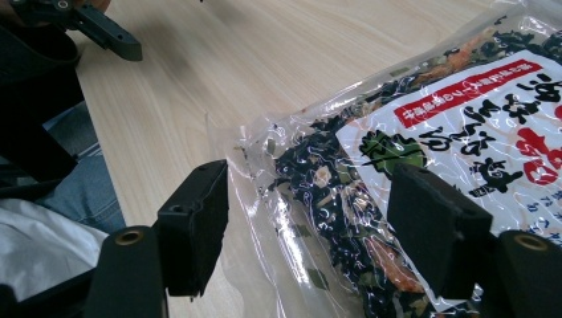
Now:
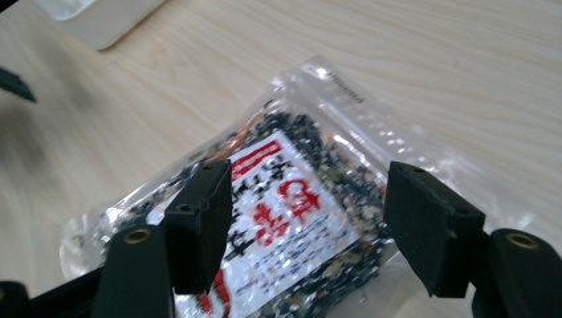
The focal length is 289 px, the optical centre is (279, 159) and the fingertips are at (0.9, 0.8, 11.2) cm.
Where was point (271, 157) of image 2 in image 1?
[526, 76]
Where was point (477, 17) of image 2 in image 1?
out of view
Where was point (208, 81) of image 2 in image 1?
[393, 2]
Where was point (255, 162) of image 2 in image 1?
[501, 80]
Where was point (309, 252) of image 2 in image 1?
out of view
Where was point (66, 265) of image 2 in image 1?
[232, 169]
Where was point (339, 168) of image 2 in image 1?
out of view
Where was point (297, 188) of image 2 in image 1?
out of view
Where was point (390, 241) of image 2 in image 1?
out of view
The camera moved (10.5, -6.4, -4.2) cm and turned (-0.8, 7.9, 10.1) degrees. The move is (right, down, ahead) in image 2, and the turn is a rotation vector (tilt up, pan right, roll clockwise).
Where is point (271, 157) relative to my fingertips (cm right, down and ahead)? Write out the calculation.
Match in image 1: (526, 76)
Lens distortion: small
Without the rotation = (526, 76) rotated by (0.8, -7.9, -10.1) degrees = (449, 45)
Disparity in x = 449 - 271 = 178 px
Pixels from centre = 449 - 279 = 170 px
Depth = (focal length * move right - pixels from centre * move ahead) / disparity = (289 * 10.5 - 170 * (-4.2)) / 178 = (3034.5 - (-714)) / 178 = 3748.5 / 178 = 21.1 cm
Right of the camera = (x - centre x) * depth / focal length = (271 - 279) * 21.1 / 289 = -0.6 cm
Down from the camera = (y - centre y) * depth / focal length = (157 - 159) * 21.1 / 289 = -0.1 cm
Offset = (right, down, depth) - fingertips = (-0.6, -0.1, 21.1) - (0.9, 0.8, 11.2) = (-1.5, -0.9, 9.9) cm
Between the fingers? no
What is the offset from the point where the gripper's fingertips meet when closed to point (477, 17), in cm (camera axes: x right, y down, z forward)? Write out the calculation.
Match in image 1: out of view, so can't triangulate
Depth: about 24.1 cm
Right of the camera: about 16.7 cm
Down from the camera: about -12.0 cm
Offset = (right, down, depth) - fingertips = (16.7, -12.0, 24.1) - (0.9, 0.8, 11.2) = (15.8, -12.8, 12.9) cm
Between the fingers? no
